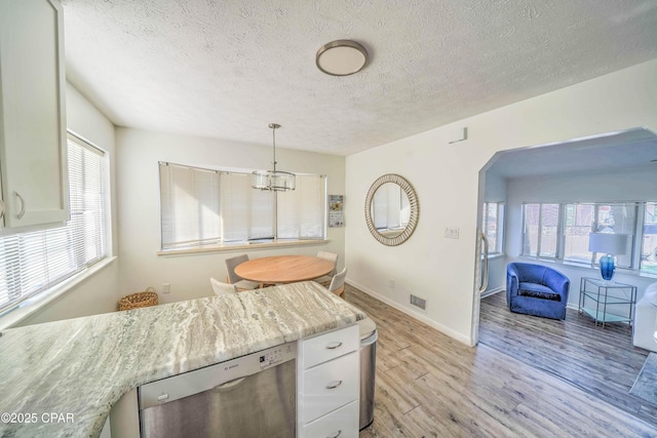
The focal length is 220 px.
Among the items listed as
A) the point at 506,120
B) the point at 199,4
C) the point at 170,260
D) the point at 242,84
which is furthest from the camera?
the point at 170,260

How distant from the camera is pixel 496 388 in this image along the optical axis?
1853 mm

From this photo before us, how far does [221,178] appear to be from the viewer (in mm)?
3463

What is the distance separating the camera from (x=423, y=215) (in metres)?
2.88

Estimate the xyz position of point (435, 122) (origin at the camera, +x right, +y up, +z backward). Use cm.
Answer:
(121, 109, -254)

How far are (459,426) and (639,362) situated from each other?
225 centimetres

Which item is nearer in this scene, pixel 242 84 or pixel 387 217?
pixel 242 84

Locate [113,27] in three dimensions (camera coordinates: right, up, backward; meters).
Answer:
(-1.16, 1.04, -1.21)

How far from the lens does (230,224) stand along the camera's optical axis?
3545mm

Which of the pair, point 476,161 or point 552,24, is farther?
point 476,161

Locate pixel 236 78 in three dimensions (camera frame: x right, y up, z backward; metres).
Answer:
(-0.68, 1.05, -1.67)

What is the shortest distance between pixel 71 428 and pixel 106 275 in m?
2.50

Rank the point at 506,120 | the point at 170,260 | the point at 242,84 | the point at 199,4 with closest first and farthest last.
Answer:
the point at 199,4
the point at 242,84
the point at 506,120
the point at 170,260

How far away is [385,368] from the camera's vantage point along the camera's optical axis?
208 centimetres

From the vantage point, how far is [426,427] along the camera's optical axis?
60.5 inches

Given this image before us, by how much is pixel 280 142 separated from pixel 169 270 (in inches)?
93.4

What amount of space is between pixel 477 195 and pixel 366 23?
6.38 ft

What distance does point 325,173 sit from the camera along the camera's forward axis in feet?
13.6

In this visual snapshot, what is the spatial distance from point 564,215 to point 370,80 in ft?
15.0

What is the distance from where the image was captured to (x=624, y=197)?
3.38 meters

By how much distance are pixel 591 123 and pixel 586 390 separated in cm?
211

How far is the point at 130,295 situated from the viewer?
277 centimetres

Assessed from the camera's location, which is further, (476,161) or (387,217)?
(387,217)
